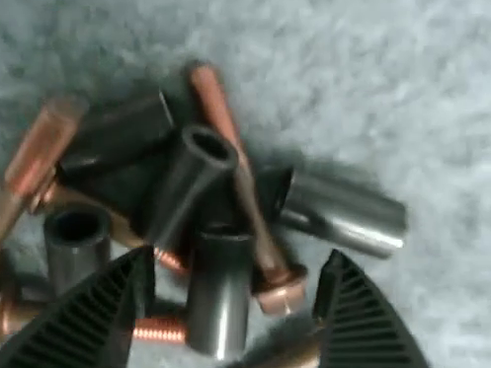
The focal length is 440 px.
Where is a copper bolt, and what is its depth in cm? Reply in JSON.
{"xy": [281, 294], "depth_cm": 13.6}
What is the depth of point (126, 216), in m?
0.137
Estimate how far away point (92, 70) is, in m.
0.140
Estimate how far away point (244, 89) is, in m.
0.138
